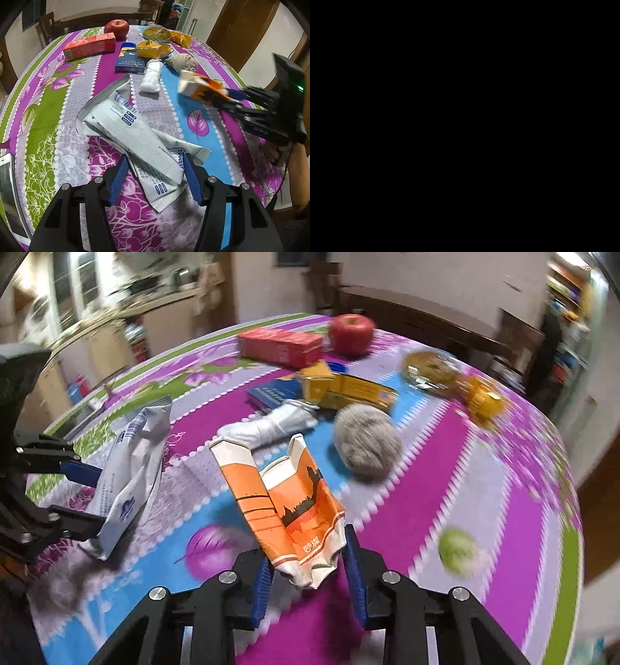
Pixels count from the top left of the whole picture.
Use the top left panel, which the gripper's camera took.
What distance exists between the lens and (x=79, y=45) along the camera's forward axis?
7.02 inches

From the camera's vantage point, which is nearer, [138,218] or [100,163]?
[138,218]

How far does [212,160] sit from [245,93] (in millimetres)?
130

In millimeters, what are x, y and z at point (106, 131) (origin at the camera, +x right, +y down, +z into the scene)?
(-44, 3, 99)

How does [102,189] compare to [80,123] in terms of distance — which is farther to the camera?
[80,123]

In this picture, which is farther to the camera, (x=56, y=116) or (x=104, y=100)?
(x=56, y=116)

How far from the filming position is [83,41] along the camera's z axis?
188 millimetres

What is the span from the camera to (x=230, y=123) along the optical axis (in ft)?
0.638

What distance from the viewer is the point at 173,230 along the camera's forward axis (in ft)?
0.311

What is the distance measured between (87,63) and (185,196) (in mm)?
296

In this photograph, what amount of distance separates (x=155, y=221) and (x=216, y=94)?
0.183 m

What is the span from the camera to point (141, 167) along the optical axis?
11.0 centimetres

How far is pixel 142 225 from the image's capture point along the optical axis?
0.306 feet

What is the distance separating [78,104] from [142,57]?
15.6 centimetres

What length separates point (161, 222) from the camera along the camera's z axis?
0.098 metres

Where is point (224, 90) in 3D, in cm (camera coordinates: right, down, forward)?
(12.0, -6.7, 17.6)

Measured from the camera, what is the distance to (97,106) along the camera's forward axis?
0.102m
